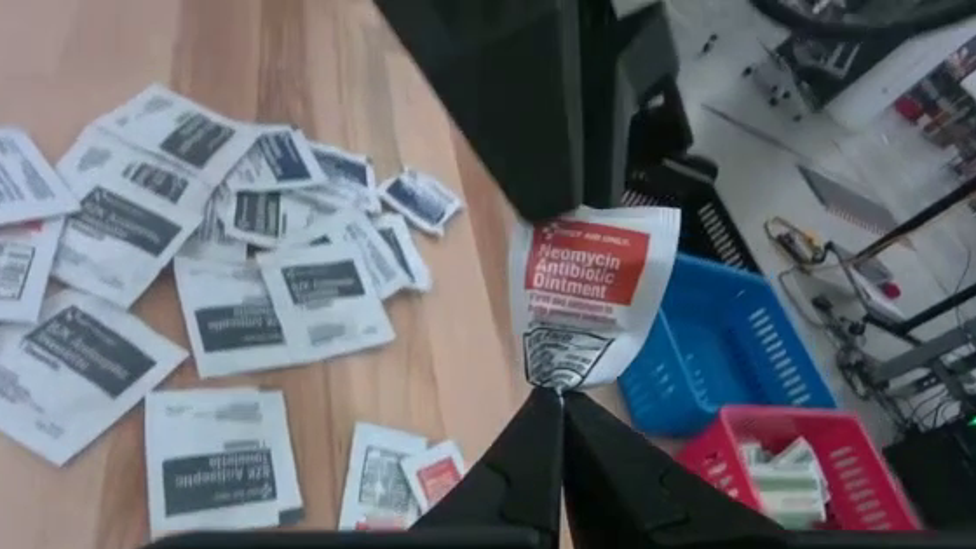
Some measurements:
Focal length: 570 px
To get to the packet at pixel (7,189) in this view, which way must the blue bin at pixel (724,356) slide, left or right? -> Left.
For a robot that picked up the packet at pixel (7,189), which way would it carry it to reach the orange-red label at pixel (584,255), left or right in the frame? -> Right.
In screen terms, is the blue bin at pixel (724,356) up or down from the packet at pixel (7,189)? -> Down.
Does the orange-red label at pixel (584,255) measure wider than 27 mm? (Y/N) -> N.
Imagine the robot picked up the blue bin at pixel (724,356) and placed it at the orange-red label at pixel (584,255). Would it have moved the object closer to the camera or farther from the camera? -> Closer.
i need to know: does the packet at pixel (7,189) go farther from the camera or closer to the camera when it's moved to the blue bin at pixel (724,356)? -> Farther.
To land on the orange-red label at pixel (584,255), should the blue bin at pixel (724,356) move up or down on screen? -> Up.
